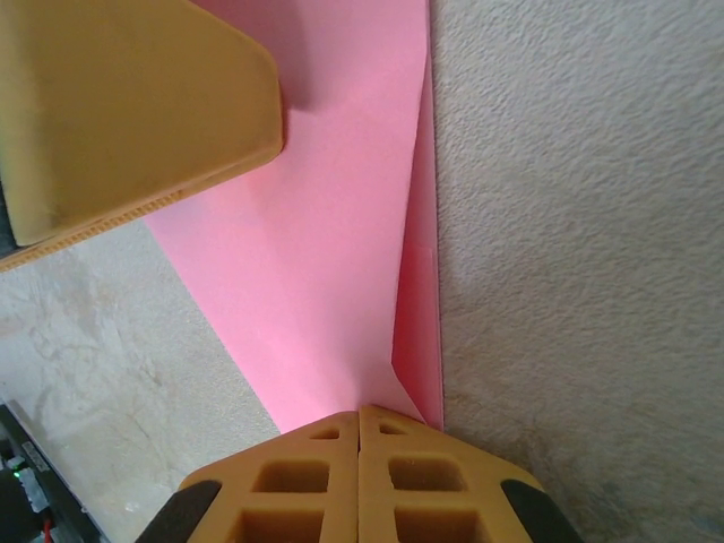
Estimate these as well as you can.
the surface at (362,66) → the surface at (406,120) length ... 12 mm
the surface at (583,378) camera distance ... 62 mm
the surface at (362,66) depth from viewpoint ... 70 mm
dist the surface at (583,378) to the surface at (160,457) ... 178 mm
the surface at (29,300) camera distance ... 247 mm
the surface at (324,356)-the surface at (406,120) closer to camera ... The surface at (406,120)
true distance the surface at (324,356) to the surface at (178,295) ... 60 mm
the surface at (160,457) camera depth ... 184 mm
